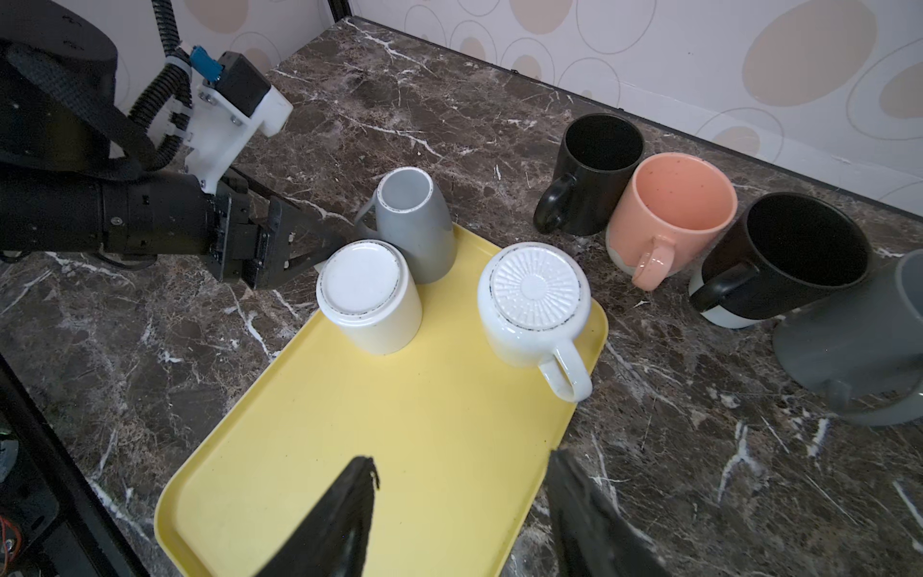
In a left-right mirrored copy of the photo, which side of the black mug at (601, 151) is the grey mug at (408, 203) on, right or left? Right
Compared with the grey mug at (408, 203), which side edge of the frame is the black mug at (601, 151) closer to, right or left? Right
In a y-up frame laid over the photo, is the y component of the offset vector from the small white mug at (533, 287) toward the black mug at (601, 151) negative or positive? Positive
